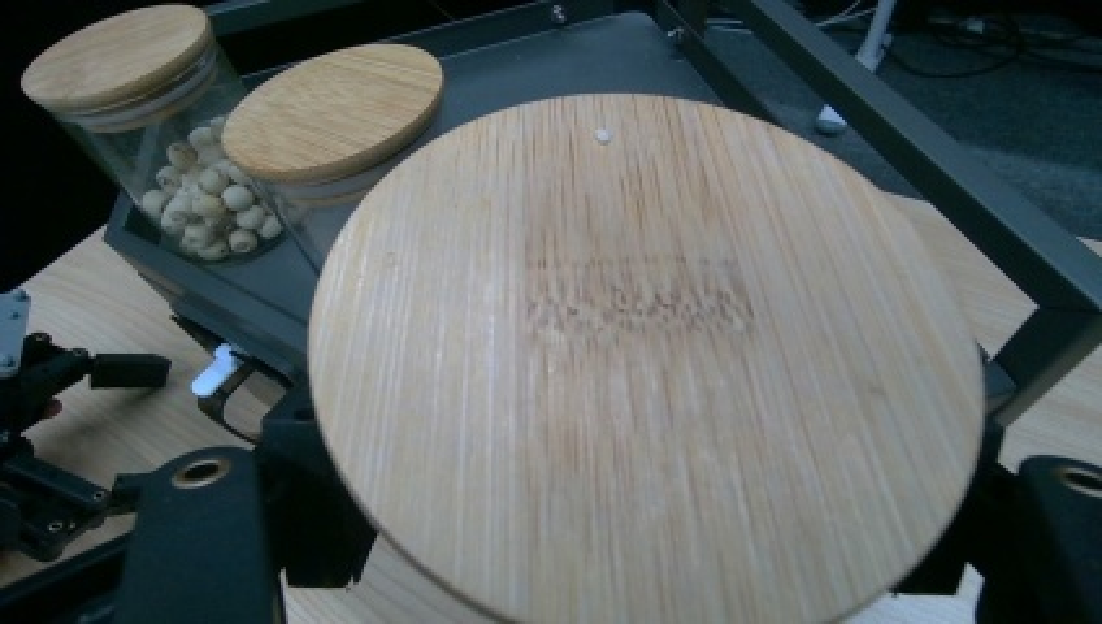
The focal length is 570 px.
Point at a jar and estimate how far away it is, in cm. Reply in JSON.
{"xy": [136, 84], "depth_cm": 19.2}
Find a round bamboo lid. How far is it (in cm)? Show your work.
Pixel: (648, 383)
Edge pixels: (310, 357), (978, 357)
Apparent span = 978 − 310 = 668 px
True span ≈ 8.1 cm
Depth = focal length × true span / apparent span = 570 × 8.1 / 668 = 6.9 cm
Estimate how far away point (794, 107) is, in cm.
154.5
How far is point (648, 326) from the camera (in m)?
0.071
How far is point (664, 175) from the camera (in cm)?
8.7
